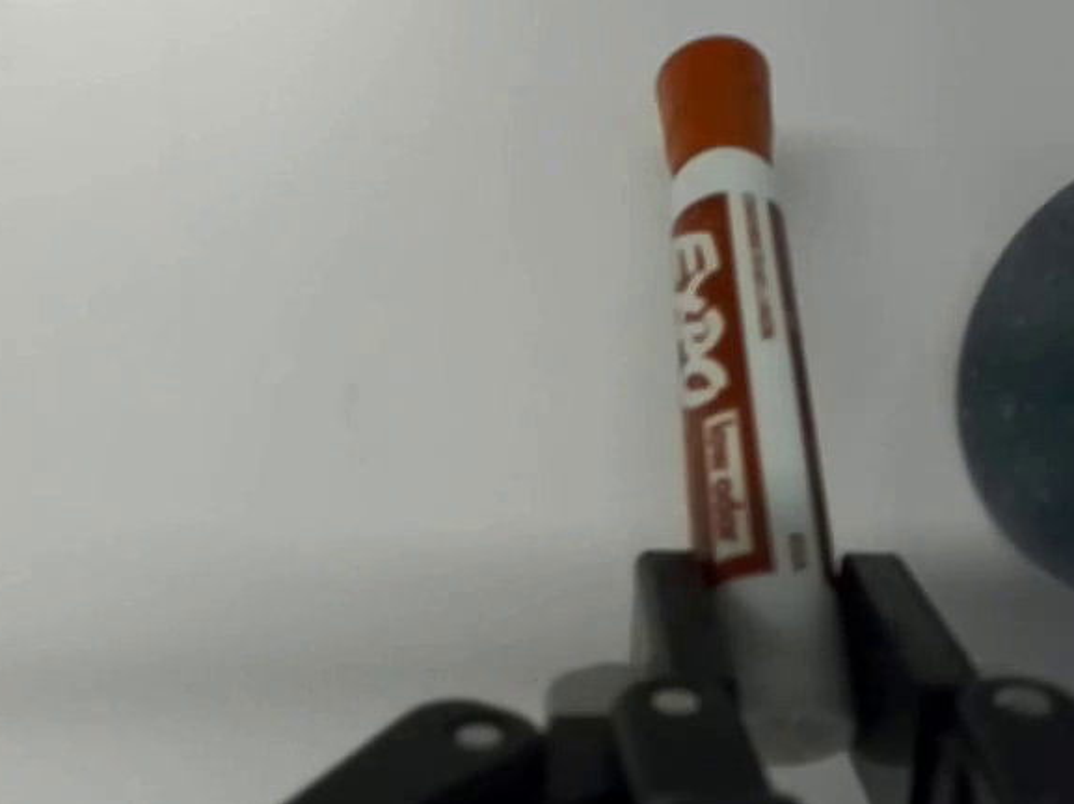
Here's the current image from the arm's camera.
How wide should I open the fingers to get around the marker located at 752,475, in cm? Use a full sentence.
A gripper closing on the marker located at 752,475 needs an opening of about 1.7 centimetres.
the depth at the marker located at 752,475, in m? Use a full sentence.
In camera coordinates, the marker located at 752,475 has a depth of 0.181 metres.
